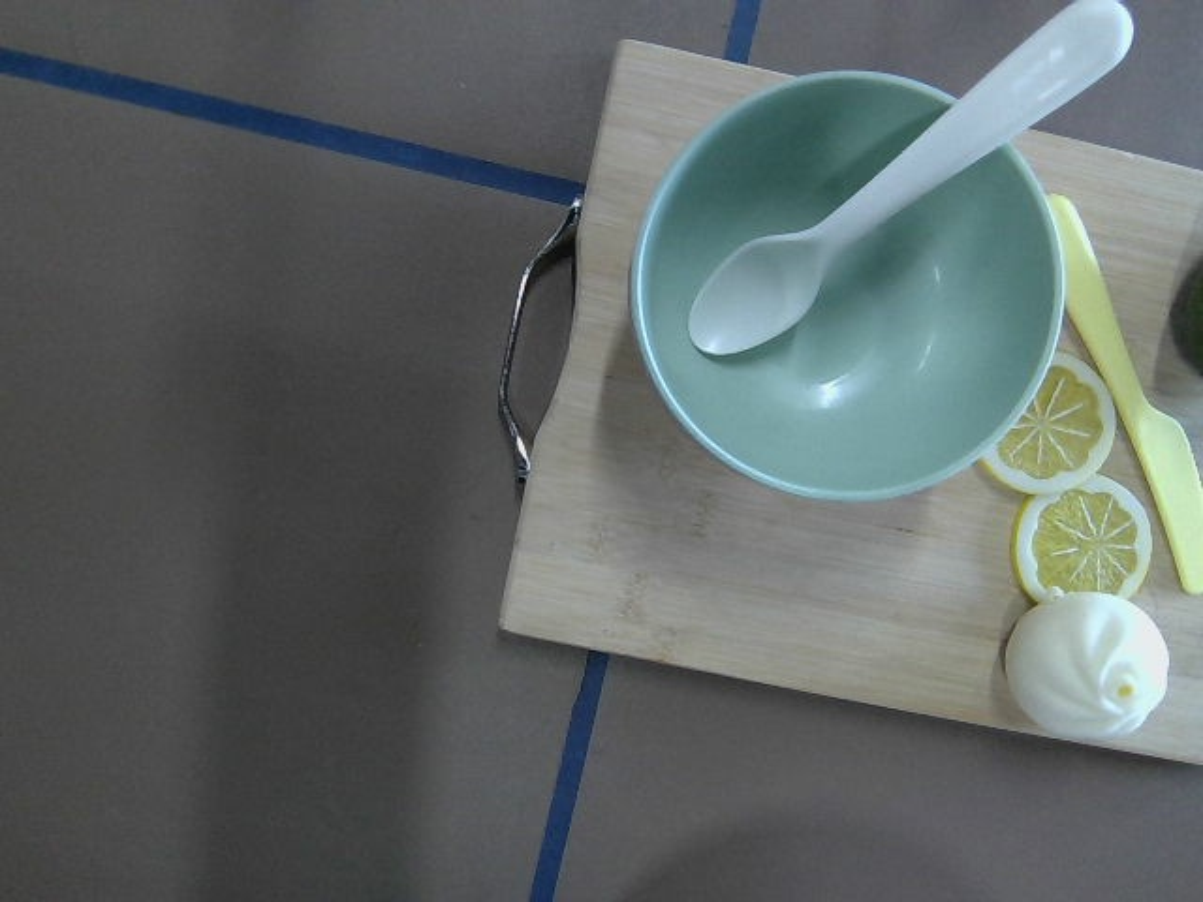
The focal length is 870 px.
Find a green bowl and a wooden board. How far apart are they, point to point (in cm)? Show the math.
Green bowl: pixel (916, 357), depth ≈ 31.7 cm
Wooden board: pixel (653, 553), depth ≈ 34.8 cm
Gap in the image plane ≈ 12.0 cm
Depth gap = 34.8 - 31.7 = 3.1 cm
Total distance = sqrt(gap in the image plane^2 + depth gap^2) = sqrt(12.0^2 + 3.1^2) = 12.4 cm
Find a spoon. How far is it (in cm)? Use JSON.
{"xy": [762, 290], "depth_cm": 31.2}
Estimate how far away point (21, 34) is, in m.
0.341
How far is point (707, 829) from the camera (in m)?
0.364
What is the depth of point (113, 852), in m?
0.353
